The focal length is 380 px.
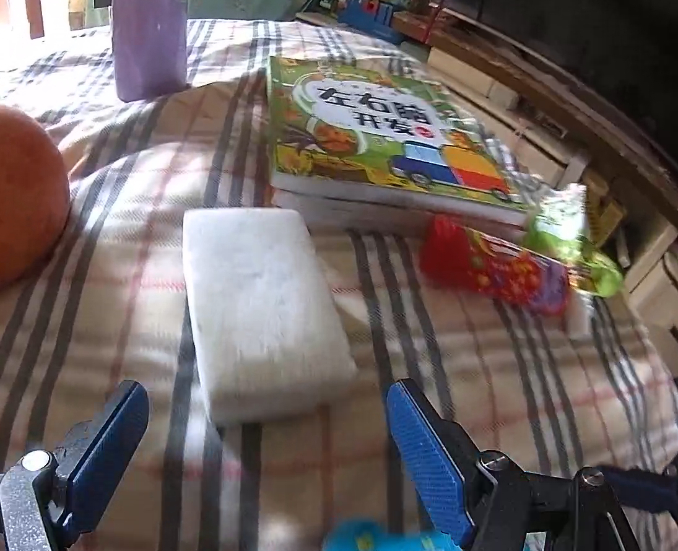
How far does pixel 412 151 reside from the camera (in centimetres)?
22.4

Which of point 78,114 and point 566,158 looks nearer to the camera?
point 78,114

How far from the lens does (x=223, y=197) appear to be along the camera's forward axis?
188 mm

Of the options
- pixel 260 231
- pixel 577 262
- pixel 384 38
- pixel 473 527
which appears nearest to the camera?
pixel 473 527

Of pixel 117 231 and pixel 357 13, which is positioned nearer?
pixel 117 231

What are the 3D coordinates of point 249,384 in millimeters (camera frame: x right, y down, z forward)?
(-25, 31, 103)

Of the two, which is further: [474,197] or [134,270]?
[474,197]

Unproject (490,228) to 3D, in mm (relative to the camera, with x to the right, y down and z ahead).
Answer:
(90, -27, 212)

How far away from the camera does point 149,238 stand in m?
0.160

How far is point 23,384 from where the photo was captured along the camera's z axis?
0.102m

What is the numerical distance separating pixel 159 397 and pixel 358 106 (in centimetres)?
22.0

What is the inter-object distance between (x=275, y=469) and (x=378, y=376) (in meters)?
0.055

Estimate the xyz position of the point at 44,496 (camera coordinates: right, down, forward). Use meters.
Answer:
(-0.059, 0.047, 0.052)

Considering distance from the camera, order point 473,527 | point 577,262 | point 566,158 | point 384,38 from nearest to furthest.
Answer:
1. point 473,527
2. point 577,262
3. point 566,158
4. point 384,38

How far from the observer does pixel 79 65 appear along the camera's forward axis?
269mm

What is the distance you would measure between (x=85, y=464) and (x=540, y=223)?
0.291 meters

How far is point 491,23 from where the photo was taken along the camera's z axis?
1.030 meters

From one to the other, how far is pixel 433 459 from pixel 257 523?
0.201 feet

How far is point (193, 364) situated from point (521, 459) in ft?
0.472

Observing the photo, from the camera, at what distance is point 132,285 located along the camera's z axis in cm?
14.3

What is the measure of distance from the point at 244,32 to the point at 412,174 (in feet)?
0.995

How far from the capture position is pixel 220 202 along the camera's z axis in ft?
0.607

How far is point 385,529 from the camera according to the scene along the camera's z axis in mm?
111
